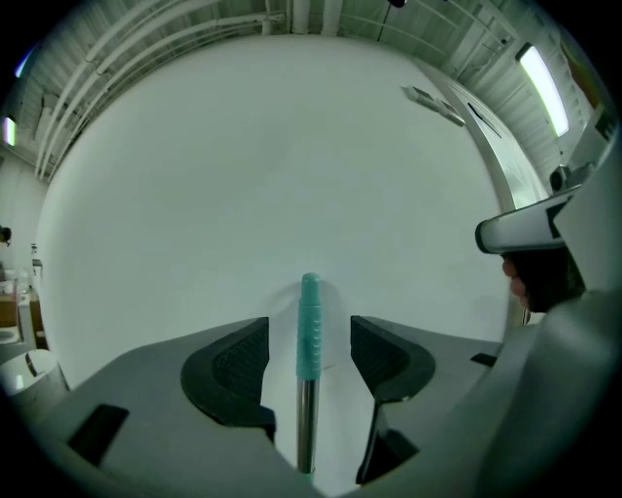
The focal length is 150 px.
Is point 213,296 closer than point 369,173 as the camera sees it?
Yes

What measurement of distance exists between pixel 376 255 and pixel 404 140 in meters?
0.234

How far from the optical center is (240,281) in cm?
15.5

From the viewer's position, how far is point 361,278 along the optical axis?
15.6 centimetres

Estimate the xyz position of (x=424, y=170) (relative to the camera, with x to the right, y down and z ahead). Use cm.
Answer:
(19.0, -13.1, 19.4)

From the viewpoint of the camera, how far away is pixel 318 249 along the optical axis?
0.534 feet

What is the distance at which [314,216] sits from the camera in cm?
17.1

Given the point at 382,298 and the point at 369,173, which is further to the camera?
the point at 369,173

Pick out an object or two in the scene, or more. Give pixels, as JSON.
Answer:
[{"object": "teal grip", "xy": [309, 327]}]

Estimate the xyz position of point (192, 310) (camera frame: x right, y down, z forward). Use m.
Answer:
(-0.149, 0.079, 0.146)

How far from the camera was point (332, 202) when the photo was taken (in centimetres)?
17.6

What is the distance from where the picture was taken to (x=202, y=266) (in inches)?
6.22

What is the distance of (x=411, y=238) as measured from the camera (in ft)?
0.548

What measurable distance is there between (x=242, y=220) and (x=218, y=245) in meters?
0.044

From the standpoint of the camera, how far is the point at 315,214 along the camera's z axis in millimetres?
172

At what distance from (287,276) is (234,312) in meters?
0.074

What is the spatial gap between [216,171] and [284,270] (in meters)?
0.180
